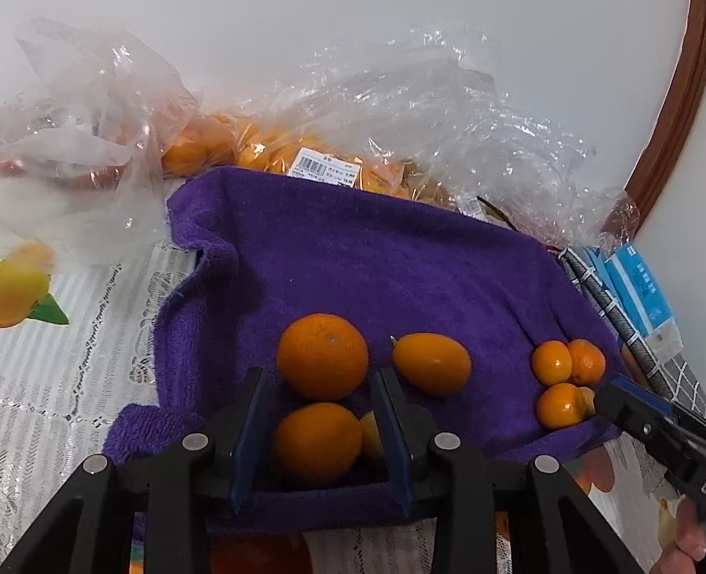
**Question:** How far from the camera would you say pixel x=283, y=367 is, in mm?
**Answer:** 143 mm

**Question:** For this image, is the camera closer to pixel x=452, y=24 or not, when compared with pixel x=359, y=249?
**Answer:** nope

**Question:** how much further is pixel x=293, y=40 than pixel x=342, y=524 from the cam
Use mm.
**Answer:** 186 mm

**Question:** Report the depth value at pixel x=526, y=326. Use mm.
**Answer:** 262 mm

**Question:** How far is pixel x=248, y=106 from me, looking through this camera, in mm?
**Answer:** 300 mm

